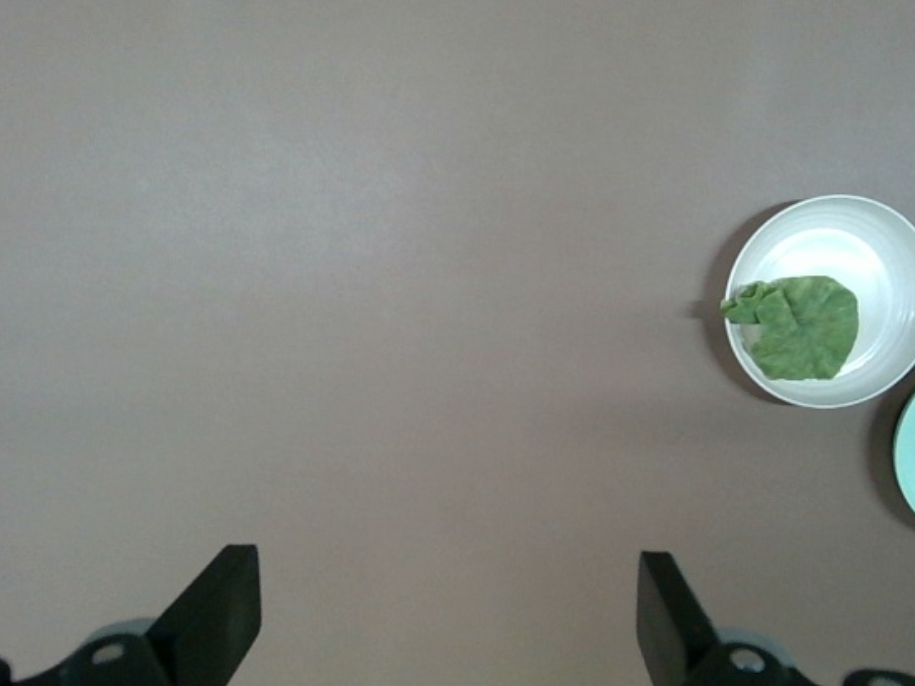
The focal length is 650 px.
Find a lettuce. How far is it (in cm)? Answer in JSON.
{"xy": [807, 314], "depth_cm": 59.9}
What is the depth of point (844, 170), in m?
0.600
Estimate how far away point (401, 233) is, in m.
0.613
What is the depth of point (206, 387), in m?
0.635
